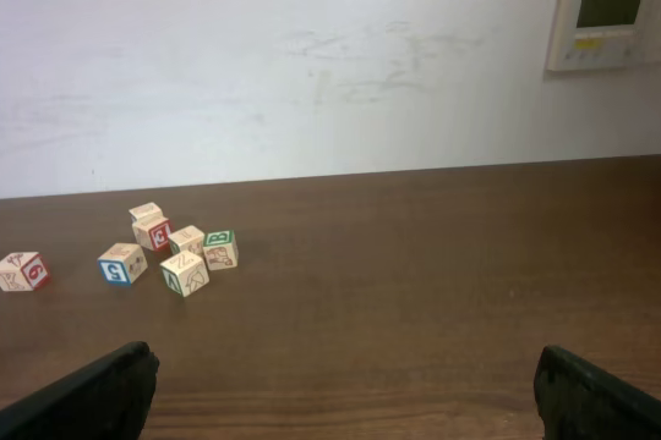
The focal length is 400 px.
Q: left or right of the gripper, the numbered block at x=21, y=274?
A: Left.
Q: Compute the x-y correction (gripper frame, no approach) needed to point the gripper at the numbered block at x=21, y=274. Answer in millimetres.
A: Left 327 mm, then down 145 mm.
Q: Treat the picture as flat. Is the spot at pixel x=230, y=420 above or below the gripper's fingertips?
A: Below.
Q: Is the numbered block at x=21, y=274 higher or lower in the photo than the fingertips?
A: Higher.
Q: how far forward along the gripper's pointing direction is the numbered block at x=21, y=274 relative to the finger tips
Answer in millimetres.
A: 264 mm.
